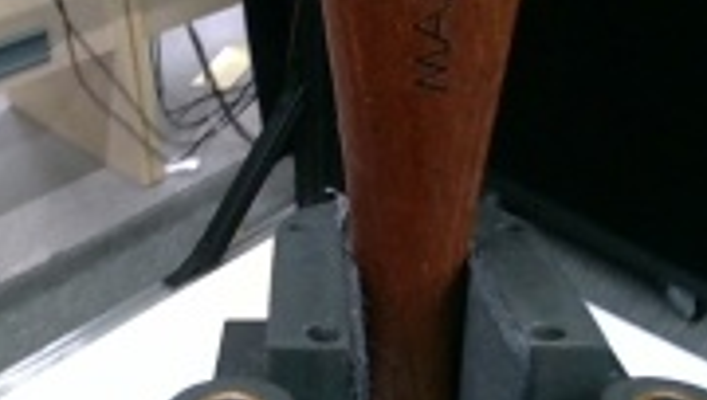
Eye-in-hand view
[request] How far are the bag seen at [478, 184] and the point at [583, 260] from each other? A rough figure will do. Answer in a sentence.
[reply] I don't see any bag in this image.
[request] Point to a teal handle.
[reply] I don't see any teal handle in this image.
[request] what is distance of the brown handle seen at [422, 52] to the camera
A rough figure will do. Answer in a sentence.
[reply] From the lens, the brown handle seen at [422, 52] is about 0.08 meters away.
